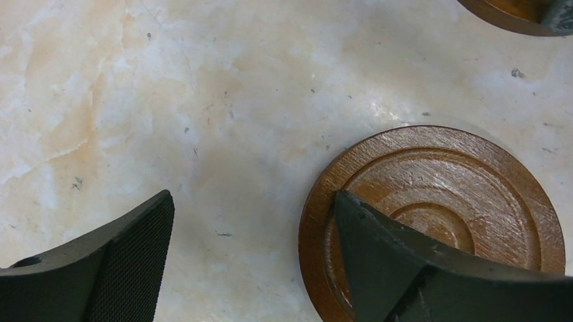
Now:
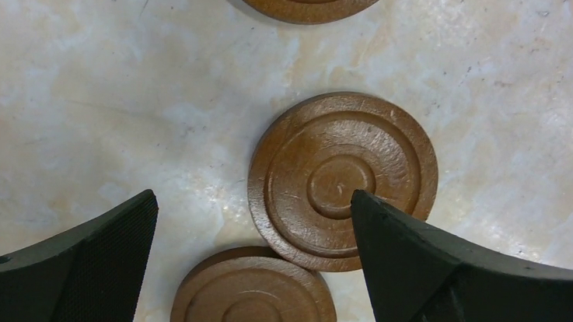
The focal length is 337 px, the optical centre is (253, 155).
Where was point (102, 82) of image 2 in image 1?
out of view
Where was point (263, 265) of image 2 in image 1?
out of view
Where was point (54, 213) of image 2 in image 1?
out of view
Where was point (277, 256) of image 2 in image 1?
out of view
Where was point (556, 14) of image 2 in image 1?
out of view
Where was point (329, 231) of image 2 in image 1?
out of view
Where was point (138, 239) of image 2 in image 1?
on the gripper
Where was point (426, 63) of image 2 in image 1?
out of view
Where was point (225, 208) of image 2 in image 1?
out of view
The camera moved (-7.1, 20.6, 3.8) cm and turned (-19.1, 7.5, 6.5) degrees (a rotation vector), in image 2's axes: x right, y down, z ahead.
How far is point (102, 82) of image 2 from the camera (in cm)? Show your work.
In image 1: out of view, so can't triangulate
Depth by eye ~ 18.3 cm
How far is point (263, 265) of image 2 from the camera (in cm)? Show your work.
In image 1: out of view, so can't triangulate
Depth by eye ~ 20.8 cm
